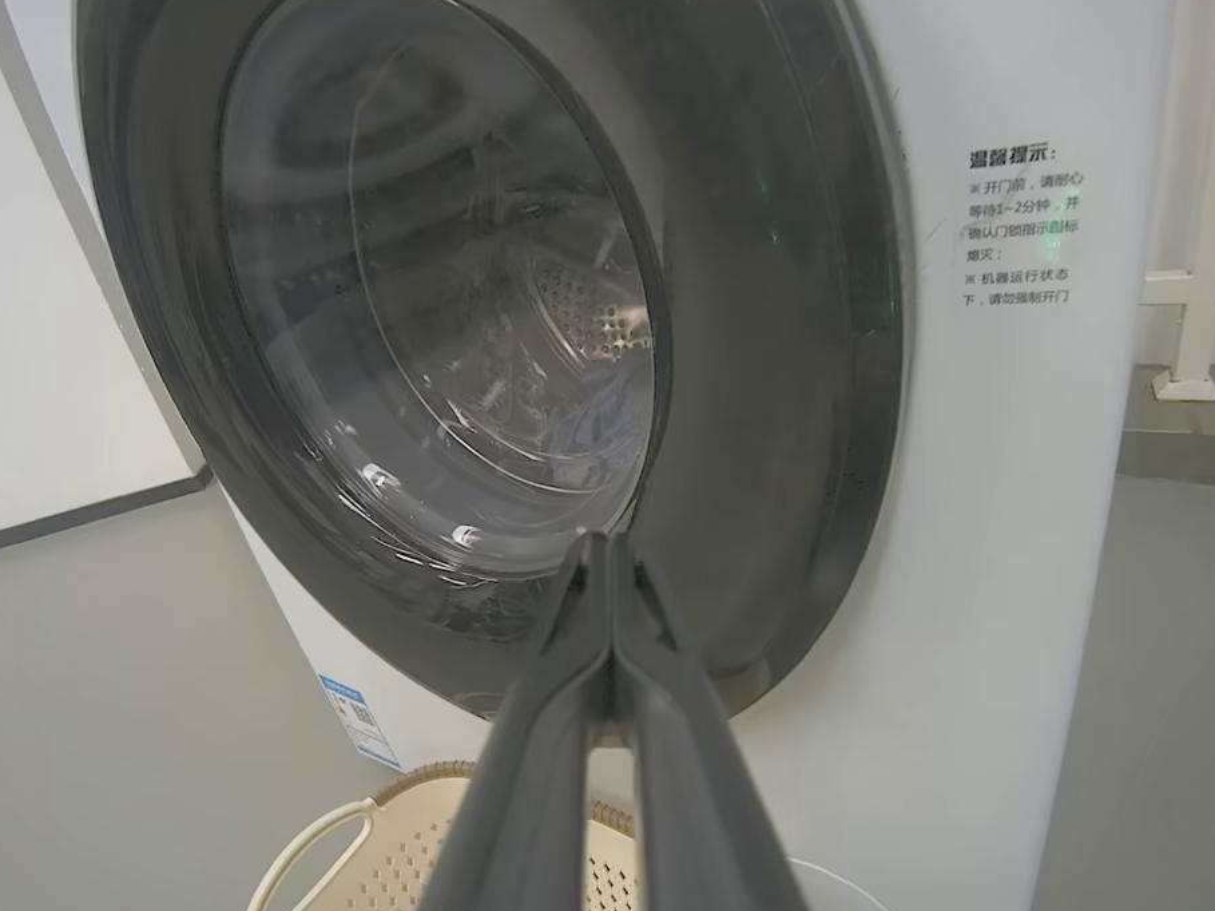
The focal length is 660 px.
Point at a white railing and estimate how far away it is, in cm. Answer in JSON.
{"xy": [1206, 286], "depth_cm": 72.8}
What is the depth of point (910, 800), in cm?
29.8
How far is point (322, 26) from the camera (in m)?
0.276
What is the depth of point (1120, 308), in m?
0.179
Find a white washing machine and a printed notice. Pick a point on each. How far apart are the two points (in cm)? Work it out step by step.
White washing machine: pixel (713, 376), depth ≈ 21.8 cm
Printed notice: pixel (1021, 220), depth ≈ 18.1 cm
Gap across the image ≈ 9.0 cm
Depth gap = 21.8 - 18.1 = 3.7 cm
Straight-line distance = √(gap across the image² + depth gap²) = √(9.0² + 3.7²) = 9.7 cm
